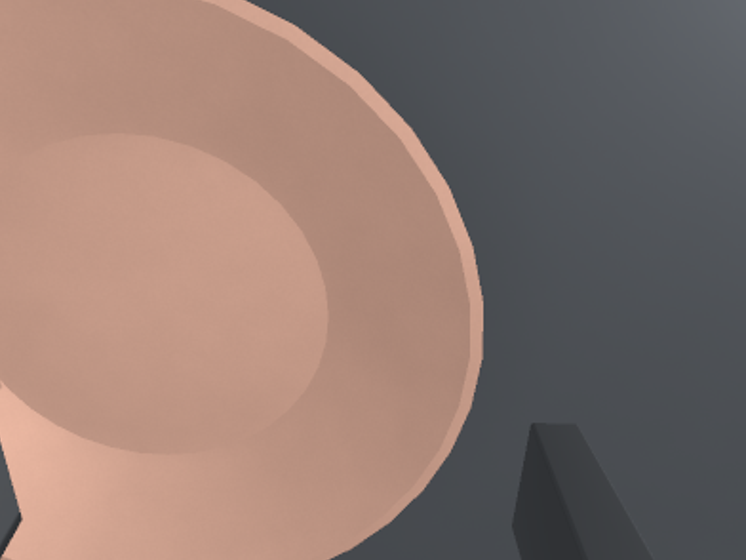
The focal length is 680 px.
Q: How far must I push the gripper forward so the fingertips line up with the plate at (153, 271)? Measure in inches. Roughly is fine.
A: 3 inches
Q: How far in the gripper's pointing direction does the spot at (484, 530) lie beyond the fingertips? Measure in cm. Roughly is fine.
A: 9 centimetres
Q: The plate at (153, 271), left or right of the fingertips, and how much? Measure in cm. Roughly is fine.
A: 4 centimetres to the left
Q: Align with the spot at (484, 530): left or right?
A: Right
